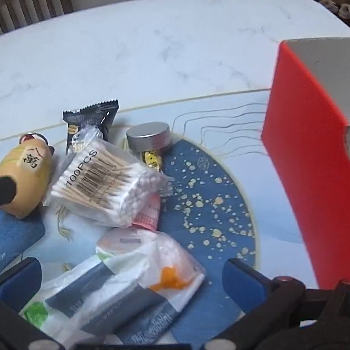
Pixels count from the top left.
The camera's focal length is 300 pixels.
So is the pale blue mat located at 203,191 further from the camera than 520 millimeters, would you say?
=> Nope
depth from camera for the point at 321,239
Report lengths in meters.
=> Approximately 0.198 meters
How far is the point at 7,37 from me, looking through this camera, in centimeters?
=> Approximately 47.0 centimeters
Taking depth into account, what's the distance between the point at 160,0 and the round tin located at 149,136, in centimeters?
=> Approximately 36.3 centimeters
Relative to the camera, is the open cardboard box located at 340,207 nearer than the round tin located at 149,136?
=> Yep
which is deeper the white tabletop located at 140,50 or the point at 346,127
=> The white tabletop located at 140,50
